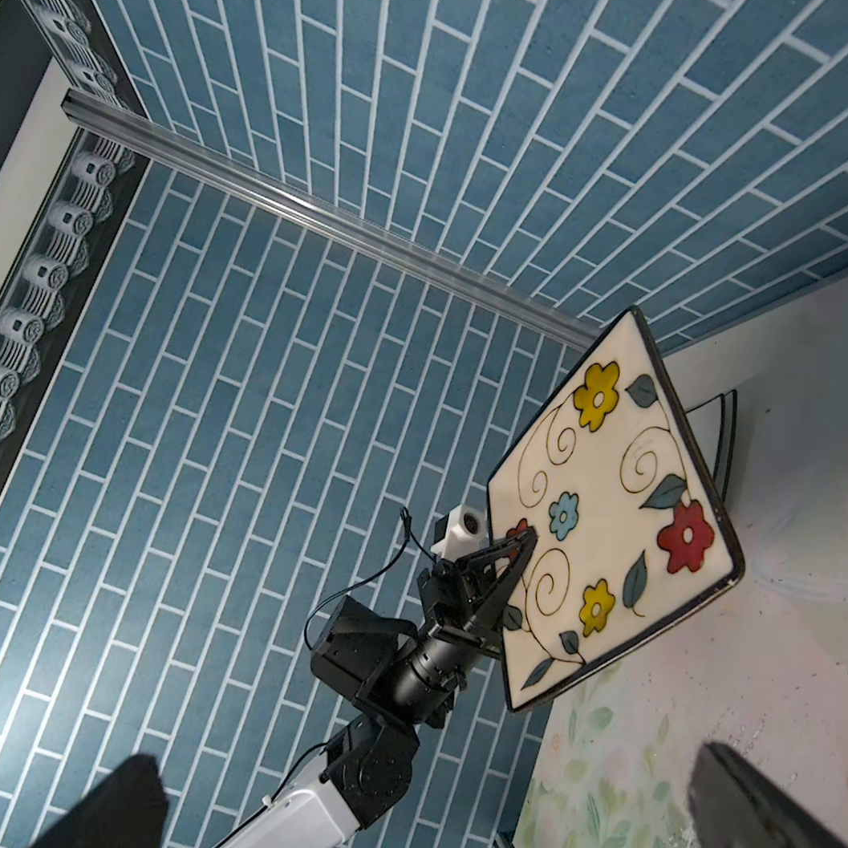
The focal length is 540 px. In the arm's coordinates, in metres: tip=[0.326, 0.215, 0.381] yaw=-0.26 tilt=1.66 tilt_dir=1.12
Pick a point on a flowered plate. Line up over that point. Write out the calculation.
Flowered plate: pixel (612, 513)
Where the gripper would land: right of the picture
Error right in the picture ≈ 0.013 m (measured parallel to the ground, though from here the point appears left of the landing spot)
Error up in the picture ≈ 0.254 m
Picture right, in the arm's axes = (cos(yaw), sin(yaw)) = (cos(-0.26), sin(-0.26)) = (0.966, -0.257)
Picture up, in the arm's axes = (-sin(yaw), cos(yaw)) = (0.257, 0.966)
Move = error right · picture right + error up · picture up = 0.013 · (0.966, -0.257) + 0.254 · (0.257, 0.966) = (0.078, 0.242) m
Target = tip + move = (0.326, 0.215) + (0.078, 0.242) = (0.404, 0.457) m
Distance to move = √(0.078² + 0.242²) = 0.254 m
Already lined up (within 0.02 m)? 0.254 ≥ 0.02, so no
